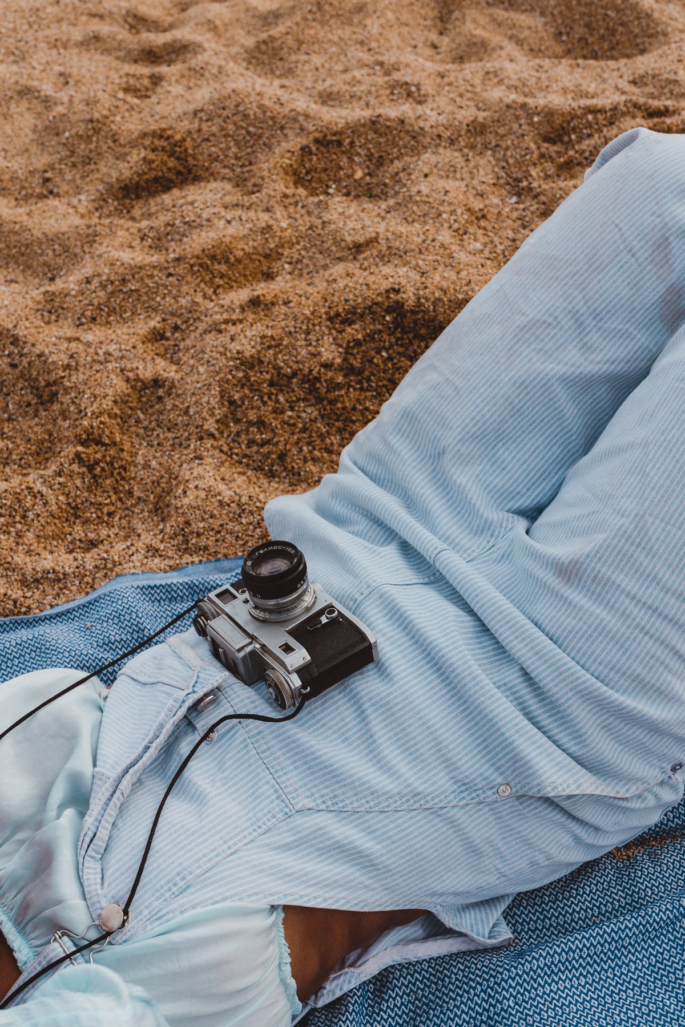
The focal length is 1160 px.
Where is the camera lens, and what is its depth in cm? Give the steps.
Position in the image: (276, 580)
Endpoints: (272, 542), (281, 619)
Apparent size = √((281 − 272)² + (619 − 542)²) = 78 px
Real size ≈ 6.0 cm
Distance = focal length × real size ÷ apparent size = 1160 × 6.0 ÷ 78 = 89.2 cm
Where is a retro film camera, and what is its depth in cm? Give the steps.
Position in the image: (283, 627)
Endpoints: (218, 589), (353, 671)
Apparent size = √((353 − 218)² + (671 − 589)²) = 158 px
Real size ≈ 12.3 cm
Distance = focal length × real size ÷ apparent size = 1160 × 12.3 ÷ 158 = 90.3 cm
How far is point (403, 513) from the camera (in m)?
1.01
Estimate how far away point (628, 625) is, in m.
0.88
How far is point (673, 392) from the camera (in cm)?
91.8
